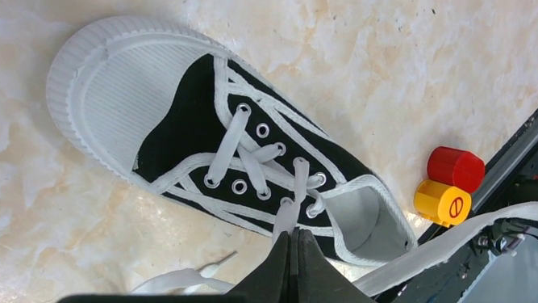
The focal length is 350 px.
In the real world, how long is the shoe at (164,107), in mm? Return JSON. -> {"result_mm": 223}
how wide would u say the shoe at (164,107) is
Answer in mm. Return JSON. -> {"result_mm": 84}
